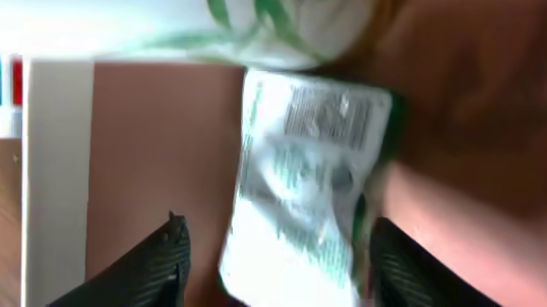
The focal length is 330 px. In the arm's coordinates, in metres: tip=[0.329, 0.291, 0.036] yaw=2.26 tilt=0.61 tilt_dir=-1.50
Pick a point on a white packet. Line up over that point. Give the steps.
White packet: at (304, 175)
Going straight down, the gripper lands at: (309, 221)
Offset right in the picture ≈ -0.001 m
Offset up in the picture ≈ 0.015 m
Picture right, in the arm's axes = (cos(yaw), sin(yaw)) = (cos(2.26), sin(2.26)) = (-0.636, 0.772)
Picture up, in the arm's axes = (-sin(yaw), cos(yaw)) = (-0.772, -0.636)
Move = offset right × picture right + offset up × picture up = -0.001 × (-0.636, 0.772) + 0.015 × (-0.772, -0.636) = (-0.011, -0.010) m
Target = tip + move = (0.329, 0.291) + (-0.011, -0.010) = (0.318, 0.281) m
Length of the move = √((-0.011)² + (-0.010)²) = 0.015 m
Lined up already (within 0.02 m)? 0.015 < 0.02, so yes
